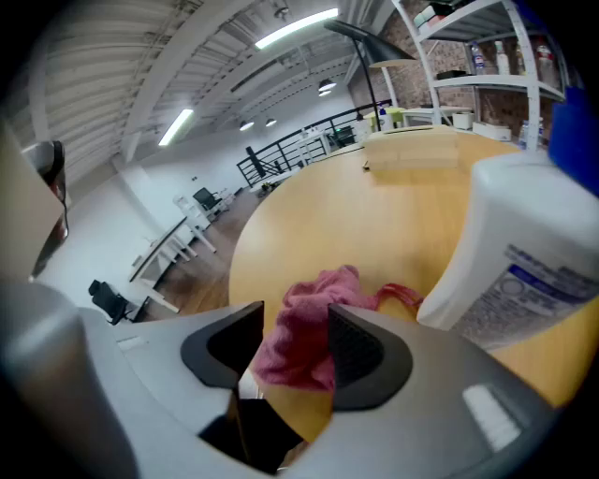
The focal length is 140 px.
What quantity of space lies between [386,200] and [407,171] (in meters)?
0.12

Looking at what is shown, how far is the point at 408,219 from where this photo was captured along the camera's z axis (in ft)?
0.56

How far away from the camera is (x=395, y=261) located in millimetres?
142

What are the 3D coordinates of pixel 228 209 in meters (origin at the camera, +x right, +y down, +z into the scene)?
(-1.898, -0.708, 3.654)

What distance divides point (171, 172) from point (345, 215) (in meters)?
4.32

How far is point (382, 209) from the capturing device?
211mm

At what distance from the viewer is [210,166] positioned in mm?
3617

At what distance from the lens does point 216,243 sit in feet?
7.45

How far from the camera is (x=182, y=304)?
140.7 centimetres

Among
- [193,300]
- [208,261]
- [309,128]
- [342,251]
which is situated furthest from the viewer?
[309,128]

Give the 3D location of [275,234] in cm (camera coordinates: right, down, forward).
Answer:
(-4.6, -0.1, 29.6)

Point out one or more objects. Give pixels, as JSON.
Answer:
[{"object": "cloth", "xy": [314, 298]}]

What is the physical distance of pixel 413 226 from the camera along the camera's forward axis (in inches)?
6.28

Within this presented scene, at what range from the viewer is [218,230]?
2730 mm

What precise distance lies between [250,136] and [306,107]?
2.47 m

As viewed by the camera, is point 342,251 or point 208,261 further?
point 208,261

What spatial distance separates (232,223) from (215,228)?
575 millimetres

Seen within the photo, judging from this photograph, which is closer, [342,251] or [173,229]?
[342,251]
